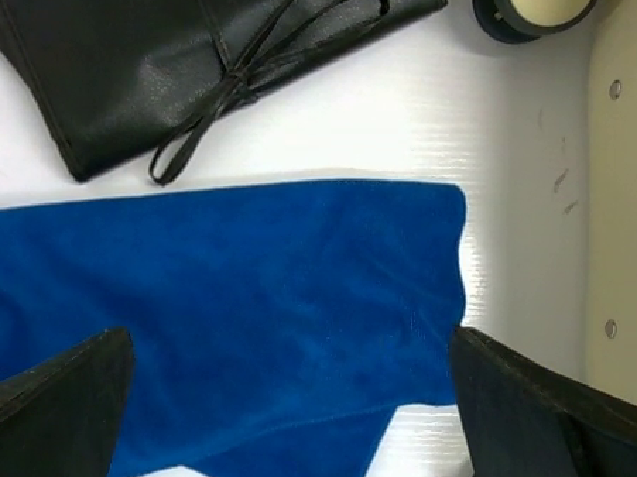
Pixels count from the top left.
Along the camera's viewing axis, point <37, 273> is 29 cm out.
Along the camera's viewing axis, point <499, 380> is 11 cm out.
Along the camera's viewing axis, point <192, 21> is 30 cm out.
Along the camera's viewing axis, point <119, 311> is 30 cm out.
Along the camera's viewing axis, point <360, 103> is 33 cm out.
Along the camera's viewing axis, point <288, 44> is 30 cm out.
